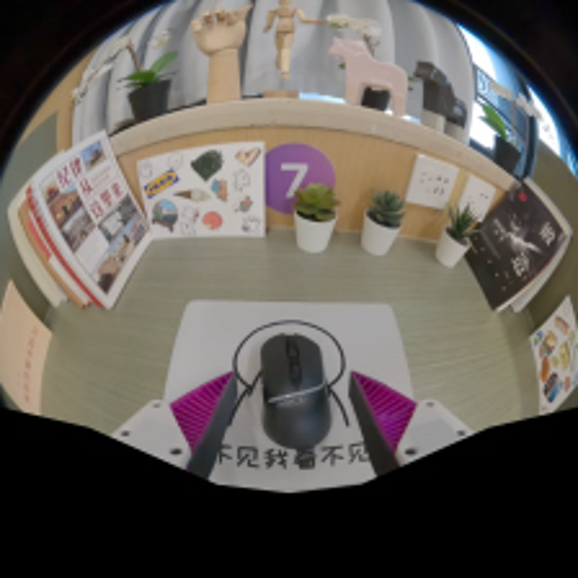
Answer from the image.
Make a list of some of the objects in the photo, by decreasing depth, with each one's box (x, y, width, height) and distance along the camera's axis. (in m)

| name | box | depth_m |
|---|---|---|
| sticker sheet | [137, 142, 129, 95] | 0.299 |
| potted succulent plant | [361, 191, 44, 64] | 0.295 |
| potted succulent plant | [436, 204, 41, 64] | 0.291 |
| potted succulent plant | [294, 183, 44, 70] | 0.285 |
| white wall socket | [405, 155, 54, 54] | 0.277 |
| white mouse pad | [165, 302, 248, 191] | 0.239 |
| black computer mouse | [261, 335, 69, 114] | 0.167 |

